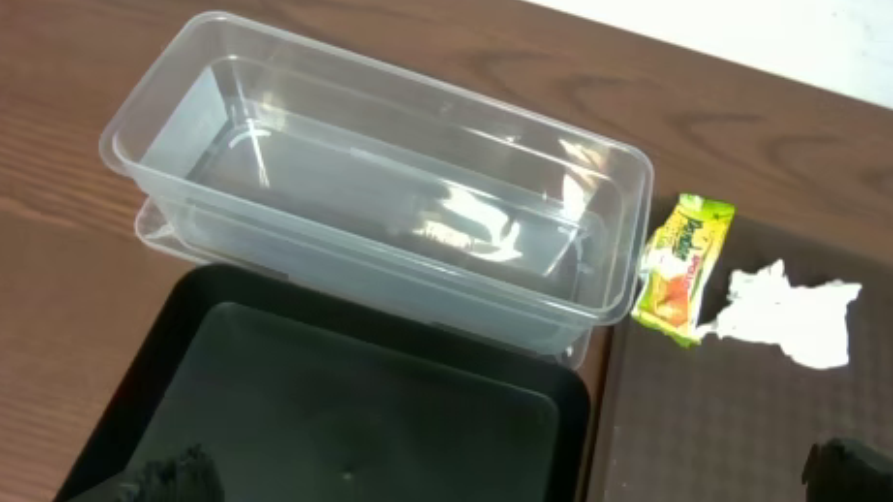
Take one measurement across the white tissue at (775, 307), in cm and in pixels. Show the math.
Real size ≈ 9.2 cm
Endpoints: (729, 293), (845, 329)
Apparent size = sqrt((845 - 729)^2 + (329 - 293)^2) = 121 px
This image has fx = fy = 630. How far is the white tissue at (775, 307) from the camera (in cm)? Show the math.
Depth = focal length * real size / apparent size = 630 * 9.2 / 121 = 47.9 cm
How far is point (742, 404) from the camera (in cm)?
46.1
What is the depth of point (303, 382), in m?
0.406
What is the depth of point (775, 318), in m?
0.481
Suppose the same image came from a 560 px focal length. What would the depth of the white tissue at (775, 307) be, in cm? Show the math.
Depth = focal length * real size / apparent size = 560 * 9.2 / 121 = 42.6 cm
